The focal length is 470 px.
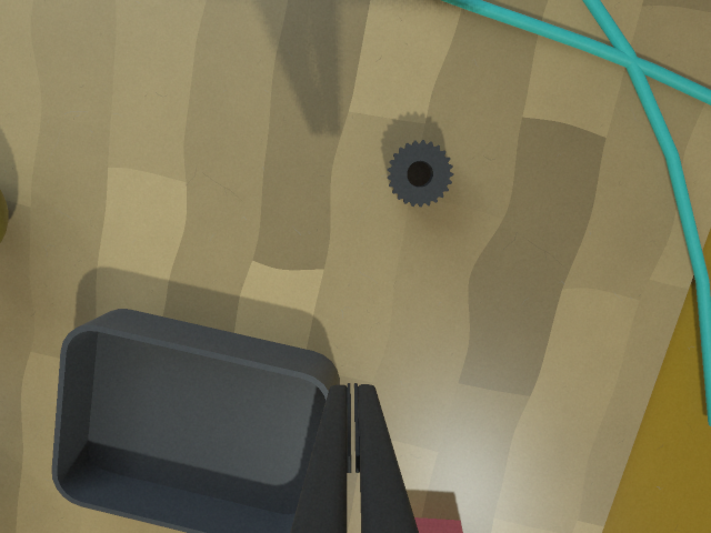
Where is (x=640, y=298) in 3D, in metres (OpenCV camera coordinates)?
(0.135, 0.015, 0.221)

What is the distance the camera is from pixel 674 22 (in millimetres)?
197

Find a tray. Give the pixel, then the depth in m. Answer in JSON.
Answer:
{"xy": [186, 423], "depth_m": 0.251}

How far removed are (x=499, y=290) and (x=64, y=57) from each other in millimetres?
236

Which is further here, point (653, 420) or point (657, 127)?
point (653, 420)

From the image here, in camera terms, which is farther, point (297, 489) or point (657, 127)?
point (297, 489)

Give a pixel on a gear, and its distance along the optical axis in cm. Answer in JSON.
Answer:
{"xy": [437, 173], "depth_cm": 20.2}

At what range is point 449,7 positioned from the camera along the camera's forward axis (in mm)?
203

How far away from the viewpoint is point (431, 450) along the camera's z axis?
0.246 meters

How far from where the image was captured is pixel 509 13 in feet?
0.647

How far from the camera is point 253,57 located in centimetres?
21.4

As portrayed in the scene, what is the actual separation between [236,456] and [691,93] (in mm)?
279

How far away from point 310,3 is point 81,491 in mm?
268

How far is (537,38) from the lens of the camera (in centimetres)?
20.3

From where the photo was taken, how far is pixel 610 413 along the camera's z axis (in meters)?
0.234

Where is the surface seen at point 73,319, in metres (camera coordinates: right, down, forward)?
(-0.150, 0.028, 0.248)

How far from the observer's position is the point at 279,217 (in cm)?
22.8

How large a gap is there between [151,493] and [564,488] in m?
0.221

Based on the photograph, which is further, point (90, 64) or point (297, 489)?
point (297, 489)
